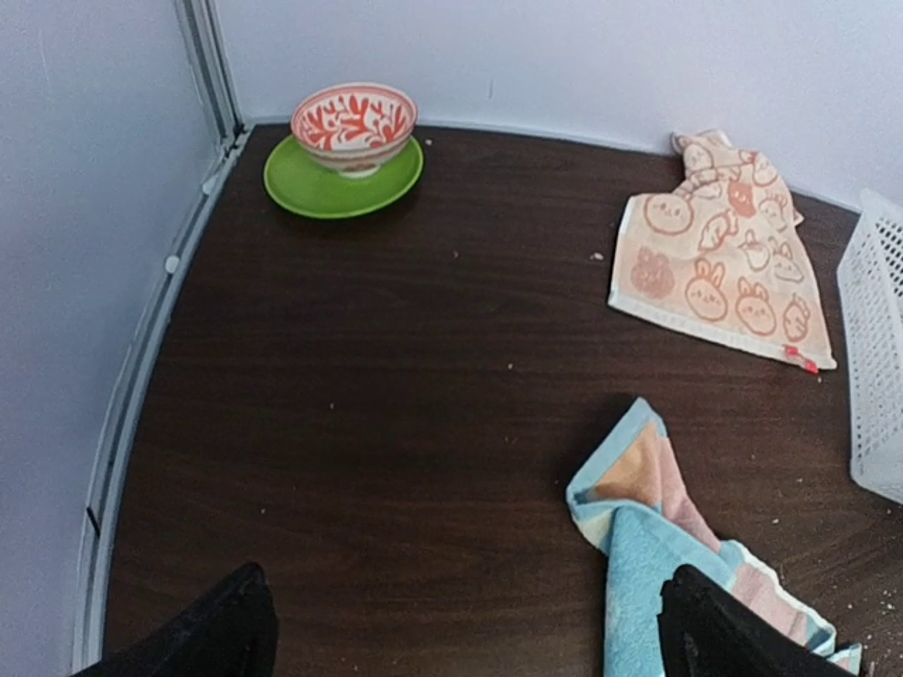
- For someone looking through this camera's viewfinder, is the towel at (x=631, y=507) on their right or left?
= right
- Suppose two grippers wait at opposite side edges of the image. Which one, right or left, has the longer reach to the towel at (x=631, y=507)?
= left
